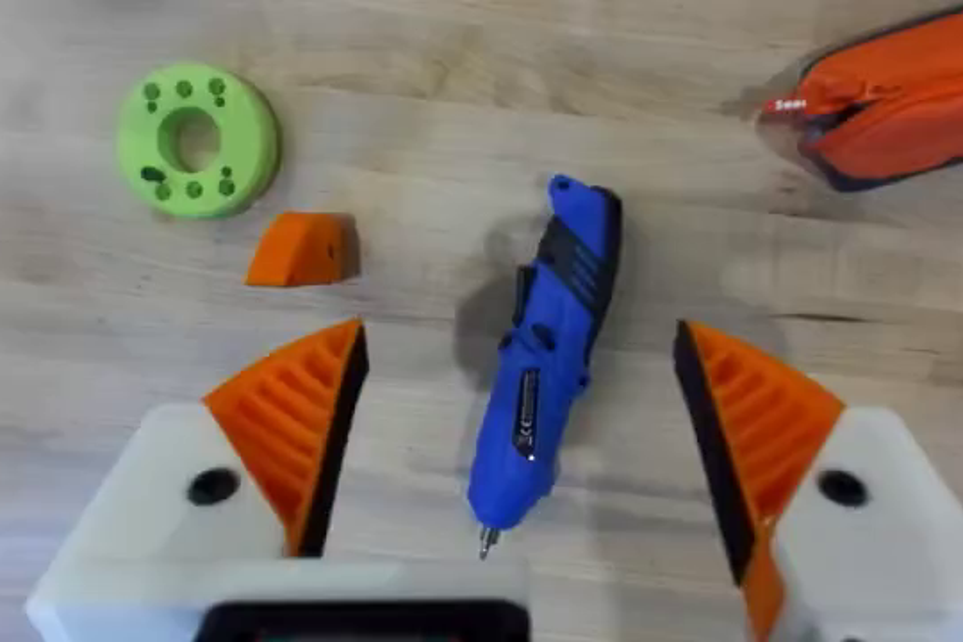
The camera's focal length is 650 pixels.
- Of the lime-green disc near column 197, row 138 and the orange pouch near column 940, row 98, which has the smaller depth?
- The orange pouch, I think.
- What would the blue screwdriver near column 544, row 364 measure tip to tip in millimetres?
- I make the blue screwdriver near column 544, row 364 about 198 millimeters.
- The blue screwdriver near column 544, row 364 is how far from the camera in millimetres?
- 357 millimeters from the camera.
- 27 millimeters of clearance, enough for the blue screwdriver near column 544, row 364?
- no
